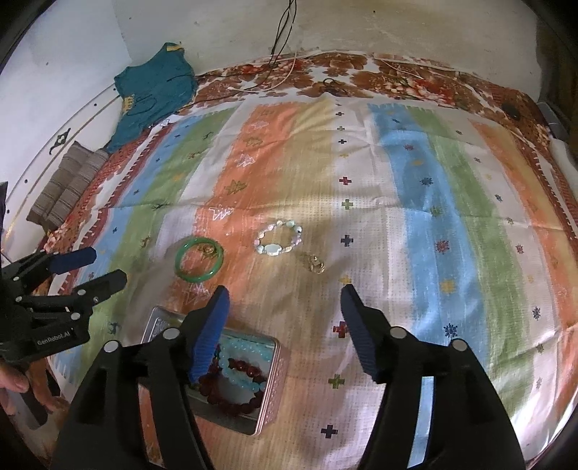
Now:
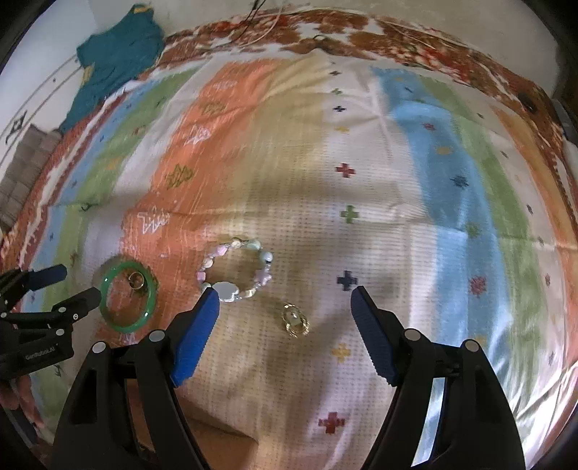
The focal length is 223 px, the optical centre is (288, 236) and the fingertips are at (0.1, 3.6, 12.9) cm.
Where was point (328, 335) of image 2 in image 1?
[337, 270]
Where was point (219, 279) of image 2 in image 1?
[268, 243]
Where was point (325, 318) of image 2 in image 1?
[334, 261]
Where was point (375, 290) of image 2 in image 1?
[365, 245]
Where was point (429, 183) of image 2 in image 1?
[404, 185]
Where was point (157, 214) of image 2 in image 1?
[224, 208]
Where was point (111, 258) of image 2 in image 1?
[184, 237]
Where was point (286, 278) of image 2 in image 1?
[310, 241]
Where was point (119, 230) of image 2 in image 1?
[192, 219]
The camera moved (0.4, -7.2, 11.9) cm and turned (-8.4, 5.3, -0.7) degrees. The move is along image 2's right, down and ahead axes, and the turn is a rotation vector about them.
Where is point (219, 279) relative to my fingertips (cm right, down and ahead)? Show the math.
Same point in image 1: (268, 243)
Lens distortion: small
Without the rotation = (268, 243) rotated by (8.4, -5.3, 0.7) degrees = (247, 210)
Parallax in y = 210 − 279 = -69 px
Pixels from centre = 210 − 236 = -26 px
Depth = (focal length × move down − pixels from centre × move ahead) / parallax = (223 × (-7.2) − (-26) × 11.9) / (-69) = (-1605.6 − (-309.4)) / (-69) = -1296.2 / (-69) = 18.8 cm
Right of the camera ≈ -6.2 cm
Down from the camera ≈ 3.8 cm
From the fingertips = (right, down, depth) − fingertips = (-6.2, 3.8, 18.8) − (0.1, 3.6, 12.9) = (-6.3, 0.2, 5.9) cm
Would closing now pinch that exact spot? no
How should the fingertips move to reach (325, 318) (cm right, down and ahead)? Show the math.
Same point in image 1: (334, 261)
Lens distortion: small
Without the rotation = (334, 261) rotated by (8.4, -5.3, 0.7) degrees = (313, 228)
Parallax in y = 228 − 318 = -90 px
Pixels from centre = 228 − 236 = -8 px
Depth = (focal length × move down − pixels from centre × move ahead) / parallax = (223 × (-7.2) − (-8) × 11.9) / (-90) = (-1605.6 − (-95.2)) / (-90) = -1510.4 / (-90) = 16.8 cm
Right of the camera ≈ 2.9 cm
Down from the camera ≈ 6.5 cm
From the fingertips = (right, down, depth) − fingertips = (2.9, 6.5, 16.8) − (0.1, 3.6, 12.9) = (2.8, 2.9, 3.9) cm
Would closing now pinch that exact spot? no
